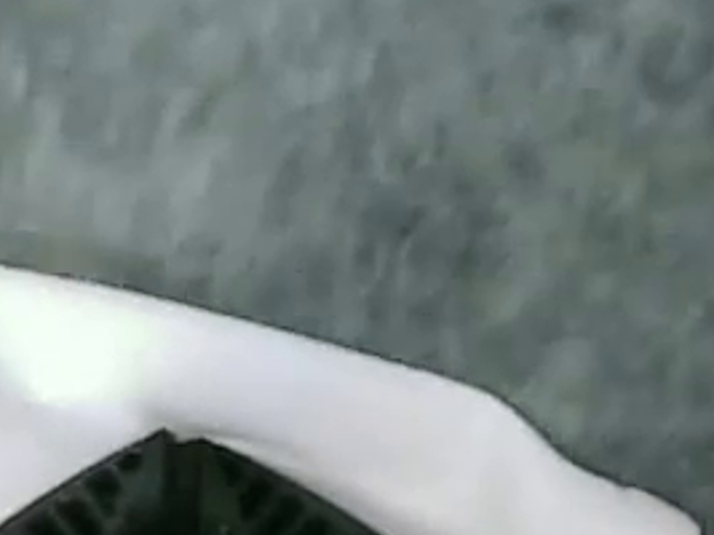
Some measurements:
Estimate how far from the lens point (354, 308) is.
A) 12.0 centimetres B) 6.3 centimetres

A

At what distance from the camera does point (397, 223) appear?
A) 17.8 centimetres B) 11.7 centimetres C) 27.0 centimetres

B

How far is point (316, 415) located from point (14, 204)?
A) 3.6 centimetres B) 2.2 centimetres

A

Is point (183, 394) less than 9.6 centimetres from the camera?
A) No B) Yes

A

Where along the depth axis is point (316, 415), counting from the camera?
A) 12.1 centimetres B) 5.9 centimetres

A

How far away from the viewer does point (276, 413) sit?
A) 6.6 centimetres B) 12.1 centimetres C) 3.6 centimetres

B

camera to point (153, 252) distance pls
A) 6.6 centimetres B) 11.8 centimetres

B

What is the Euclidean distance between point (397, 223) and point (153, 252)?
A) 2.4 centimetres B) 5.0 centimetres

A

